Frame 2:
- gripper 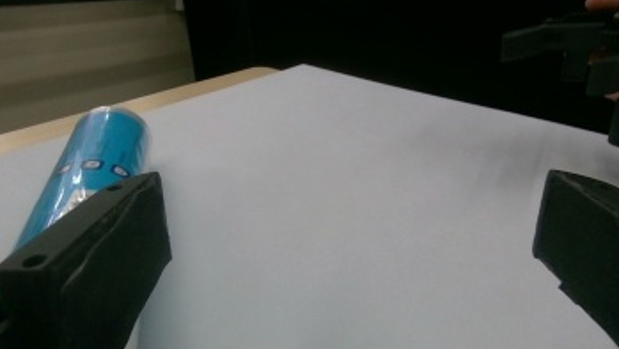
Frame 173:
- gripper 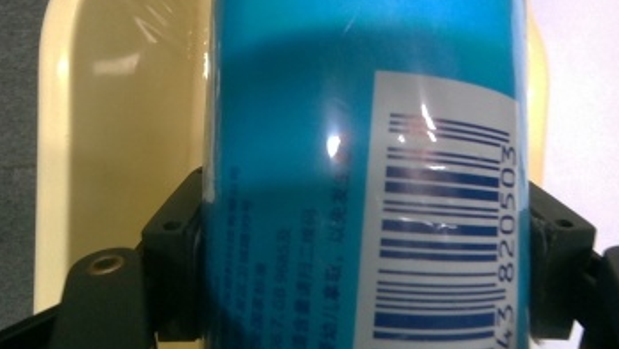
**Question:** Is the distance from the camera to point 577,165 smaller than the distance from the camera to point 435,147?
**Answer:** no

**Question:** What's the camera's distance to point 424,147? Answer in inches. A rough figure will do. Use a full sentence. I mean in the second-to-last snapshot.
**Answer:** The camera sees point 424,147 at a depth of 16 inches.

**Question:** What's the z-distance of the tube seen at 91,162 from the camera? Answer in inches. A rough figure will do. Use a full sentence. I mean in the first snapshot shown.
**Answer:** The tube seen at 91,162 lies at roughly 9 inches from the camera.

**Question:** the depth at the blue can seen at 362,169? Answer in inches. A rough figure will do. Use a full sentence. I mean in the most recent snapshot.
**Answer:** The camera sees the blue can seen at 362,169 at a depth of 2 inches.

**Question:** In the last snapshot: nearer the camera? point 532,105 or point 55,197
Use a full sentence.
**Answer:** Comparing point 532,105 and point 55,197, the smaller distance from the camera belongs to point 55,197.

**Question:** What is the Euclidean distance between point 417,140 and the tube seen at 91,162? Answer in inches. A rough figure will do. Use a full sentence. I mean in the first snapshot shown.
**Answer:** The 3D distance between point 417,140 and the tube seen at 91,162 comes to 12 inches.

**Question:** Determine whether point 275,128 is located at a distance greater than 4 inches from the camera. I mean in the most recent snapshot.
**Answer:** no

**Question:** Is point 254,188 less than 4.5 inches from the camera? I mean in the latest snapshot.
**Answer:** yes

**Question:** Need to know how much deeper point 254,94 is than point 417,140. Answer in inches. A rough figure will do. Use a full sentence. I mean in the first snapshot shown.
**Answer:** Depth-wise, point 254,94 exceeds point 417,140 by 4 inches.

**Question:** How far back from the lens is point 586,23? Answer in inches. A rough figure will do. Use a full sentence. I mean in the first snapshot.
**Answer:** The camera is separated from point 586,23 by 12 inches.

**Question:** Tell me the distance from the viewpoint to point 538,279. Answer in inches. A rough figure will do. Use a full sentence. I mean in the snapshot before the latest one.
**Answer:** Point 538,279 lies at roughly 10 inches from the camera.

